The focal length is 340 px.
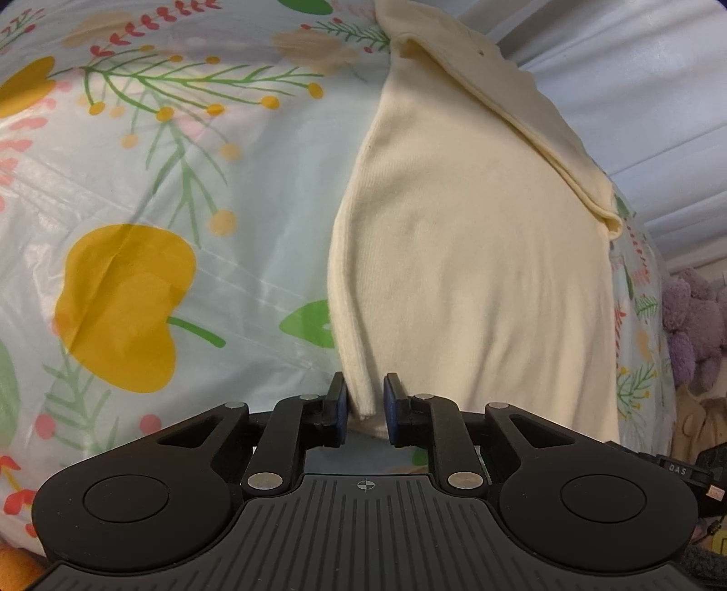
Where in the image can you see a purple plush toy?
[695,327]

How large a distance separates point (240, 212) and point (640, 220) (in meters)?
0.918

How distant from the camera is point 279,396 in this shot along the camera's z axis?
151 mm

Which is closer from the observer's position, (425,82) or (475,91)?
(425,82)

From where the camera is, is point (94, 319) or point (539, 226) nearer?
point (94, 319)

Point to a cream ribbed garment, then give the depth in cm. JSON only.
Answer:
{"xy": [473, 254], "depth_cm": 23.8}

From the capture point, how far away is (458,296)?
0.219 meters

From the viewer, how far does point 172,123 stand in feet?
0.502

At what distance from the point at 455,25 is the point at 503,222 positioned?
1.095ft

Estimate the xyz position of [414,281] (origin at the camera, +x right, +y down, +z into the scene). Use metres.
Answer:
(0.030, -0.012, 0.204)

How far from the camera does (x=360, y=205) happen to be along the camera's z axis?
7.62 inches

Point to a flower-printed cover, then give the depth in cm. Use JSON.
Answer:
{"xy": [136, 191], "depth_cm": 13.7}

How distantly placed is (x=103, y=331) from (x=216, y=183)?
9.3 cm

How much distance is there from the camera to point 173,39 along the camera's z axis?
16.3 centimetres

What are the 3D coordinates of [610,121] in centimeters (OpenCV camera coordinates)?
(50.6, -36.9, 48.7)

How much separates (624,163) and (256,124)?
78.4 centimetres

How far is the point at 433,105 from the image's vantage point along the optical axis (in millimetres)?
266

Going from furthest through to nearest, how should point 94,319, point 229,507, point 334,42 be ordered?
point 334,42 → point 94,319 → point 229,507

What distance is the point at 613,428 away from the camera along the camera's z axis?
30.5 cm

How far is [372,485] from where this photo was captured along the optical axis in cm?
6.0
